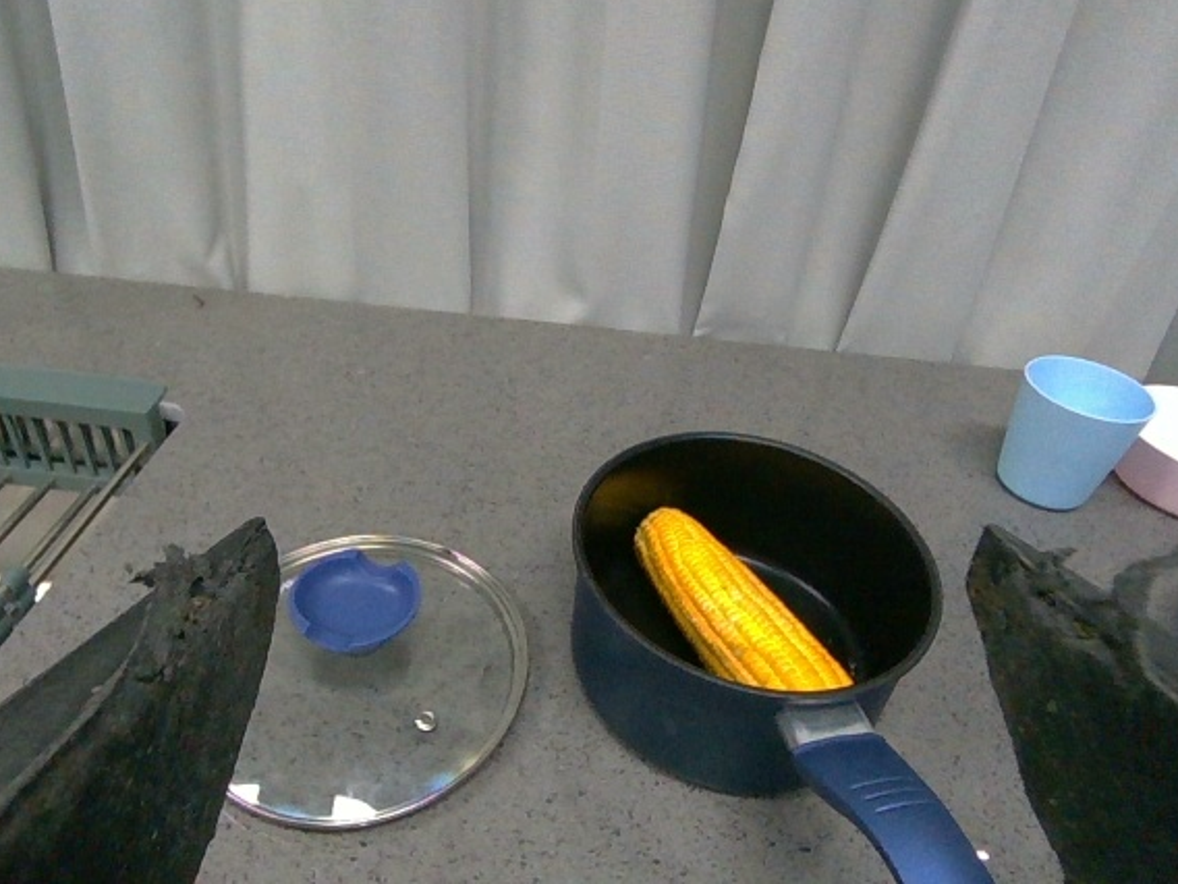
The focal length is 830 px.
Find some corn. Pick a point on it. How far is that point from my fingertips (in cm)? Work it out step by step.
Where the fingertips would meet: pixel (624, 549), depth ≈ 10.2 cm
Corn: pixel (745, 636), depth ≈ 37.1 cm
Ahead = object depth − fingertip depth = 37.1 − 10.2 = 26.9 cm
Right of the fingertips ≈ 8.2 cm
Down from the fingertips ≈ 8.8 cm
Straight-line distance = √(ahead² + right² + down²) = √(26.9² + 8.2² + 8.8²) = 29.5 cm
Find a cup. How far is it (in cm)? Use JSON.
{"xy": [1077, 416], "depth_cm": 51.1}
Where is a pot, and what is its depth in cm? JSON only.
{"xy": [828, 542], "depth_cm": 44.9}
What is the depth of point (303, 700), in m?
0.40
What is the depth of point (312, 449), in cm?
56.6
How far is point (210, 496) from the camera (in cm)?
52.2
